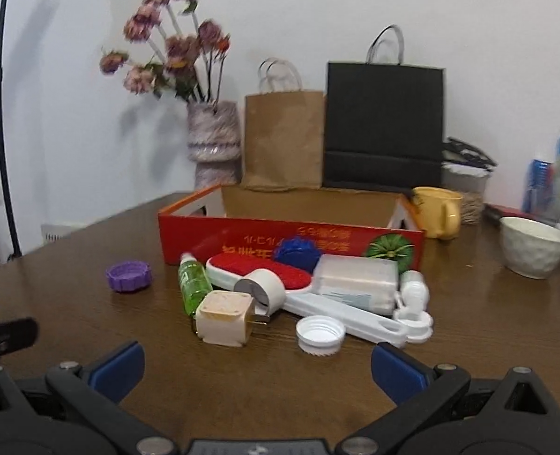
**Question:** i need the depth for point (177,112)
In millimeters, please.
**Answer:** 938 millimeters.

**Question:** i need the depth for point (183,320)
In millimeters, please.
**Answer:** 321 millimeters.

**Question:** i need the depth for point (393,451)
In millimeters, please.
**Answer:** 54 millimeters.

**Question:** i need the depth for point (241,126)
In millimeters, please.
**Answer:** 872 millimeters.

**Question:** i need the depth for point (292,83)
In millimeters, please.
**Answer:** 817 millimeters.

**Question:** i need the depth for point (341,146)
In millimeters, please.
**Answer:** 721 millimeters.

